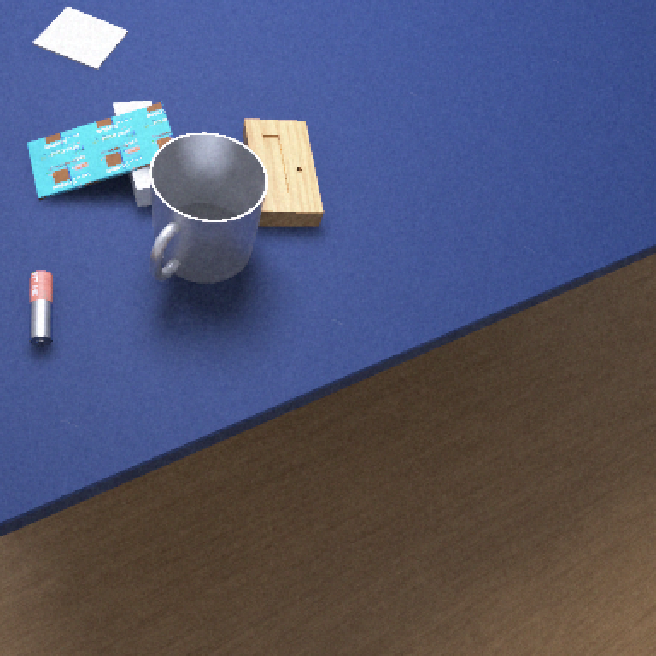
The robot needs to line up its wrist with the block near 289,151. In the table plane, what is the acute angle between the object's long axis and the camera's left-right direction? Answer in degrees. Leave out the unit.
80

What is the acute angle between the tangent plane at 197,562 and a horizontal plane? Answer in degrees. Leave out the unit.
0

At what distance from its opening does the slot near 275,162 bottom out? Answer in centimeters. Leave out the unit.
0.4

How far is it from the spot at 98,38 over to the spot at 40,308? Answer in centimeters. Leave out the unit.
36.6

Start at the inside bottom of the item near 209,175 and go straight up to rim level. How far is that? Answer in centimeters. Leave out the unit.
9.2

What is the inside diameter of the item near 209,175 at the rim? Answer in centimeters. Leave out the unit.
9.6

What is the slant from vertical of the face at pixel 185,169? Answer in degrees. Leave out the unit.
2

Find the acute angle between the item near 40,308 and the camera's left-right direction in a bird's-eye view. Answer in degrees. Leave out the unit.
79

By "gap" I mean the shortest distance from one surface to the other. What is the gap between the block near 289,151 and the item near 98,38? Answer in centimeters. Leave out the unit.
17.4

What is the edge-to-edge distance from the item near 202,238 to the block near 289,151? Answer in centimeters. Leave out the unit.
0.9

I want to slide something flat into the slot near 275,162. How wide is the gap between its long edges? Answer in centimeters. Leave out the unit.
1.8

